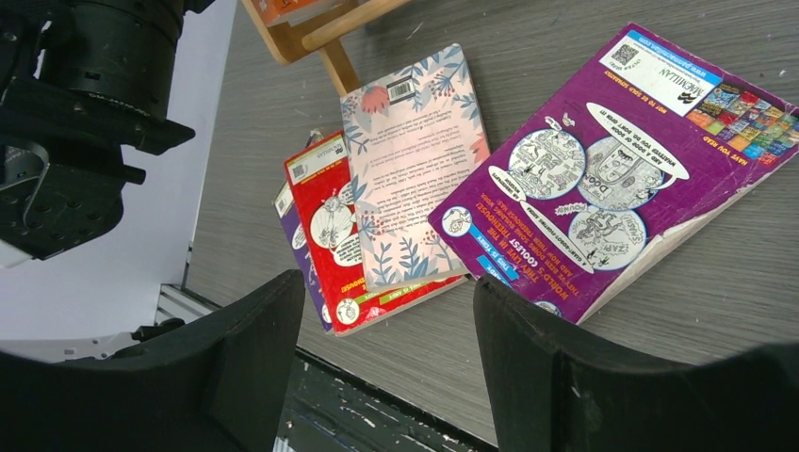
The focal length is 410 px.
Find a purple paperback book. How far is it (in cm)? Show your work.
Pixel: (656, 138)
Edges: (549, 99), (680, 241)
Size in pixels = √((680 − 549)² + (241 − 99)²) = 193 px
Actual size ≈ 12.6 cm
Distance from the camera = focal length × actual size ÷ size in pixels = 410 × 12.6 ÷ 193 = 26.8 cm
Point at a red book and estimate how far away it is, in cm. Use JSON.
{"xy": [317, 169], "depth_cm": 42.0}
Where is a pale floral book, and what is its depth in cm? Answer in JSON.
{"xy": [415, 134], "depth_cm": 36.1}
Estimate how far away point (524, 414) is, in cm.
9.3
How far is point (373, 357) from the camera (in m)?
0.416
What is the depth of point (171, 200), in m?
0.748
